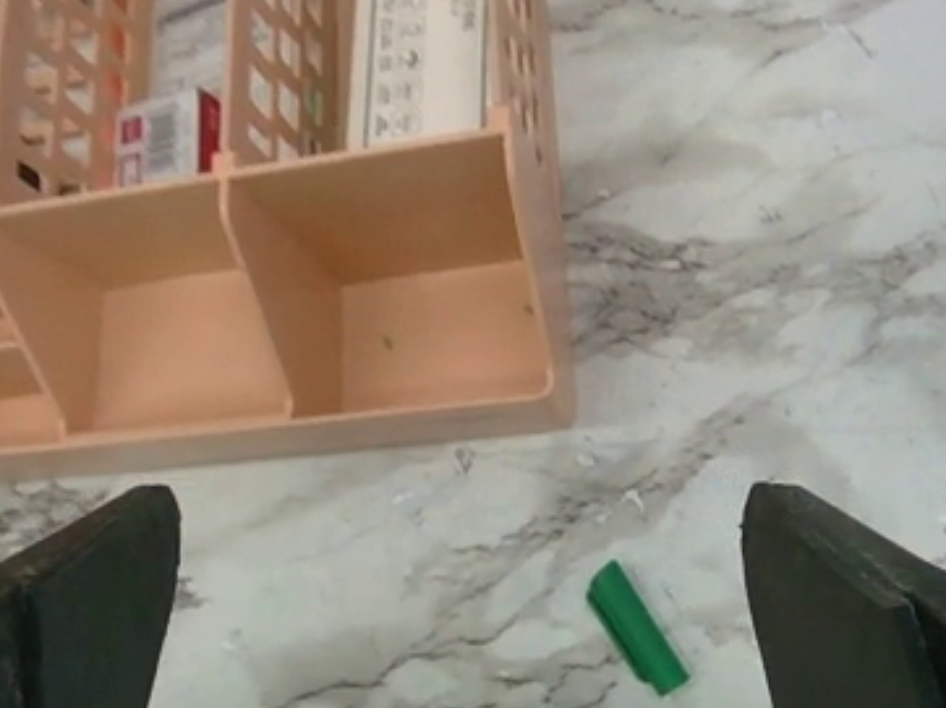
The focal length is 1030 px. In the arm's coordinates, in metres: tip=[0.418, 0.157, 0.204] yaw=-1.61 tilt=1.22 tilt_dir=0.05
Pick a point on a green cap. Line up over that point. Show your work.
Green cap: at (615, 602)
Spot straight below the gripper: (617, 619)
Offset right in the picture ≈ 0.000 m
Offset up in the picture ≈ 0.005 m
Picture right, in the arm's axes = (cos(yaw), sin(yaw)) = (cos(-1.61), sin(-1.61)) = (-0.039, -0.999)
Picture up, in the arm's axes = (-sin(yaw), cos(yaw)) = (0.999, -0.039)
Move = offset right * picture right + offset up * picture up = 0.000 * (-0.039, -0.999) + 0.005 * (0.999, -0.039) = (0.005, 0.000) m
New position = tip + move = (0.418, 0.157) + (0.005, 0.000) = (0.423, 0.157) m
Length of the move = sqrt(0.005^2 + 0.000^2) = 0.005 m
Lined up before the move (within 0.02 m)? 0.005 < 0.02, so yes
